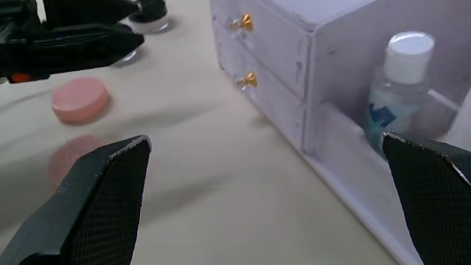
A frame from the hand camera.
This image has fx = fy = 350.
Prompt: Give your best guess for how wide the pink compact at pixel [81, 100] is. No need to be exact.
Response: Approx. 0.05m

Prompt: Please tell me the depth of the pink compact at pixel [81, 100] as seen from the camera. No need to be exact.
Response: Approx. 0.32m

Prompt: What's the distance to the black jar at pixel [148, 12] from the camera position? No need to be exact.
Response: Approx. 0.43m

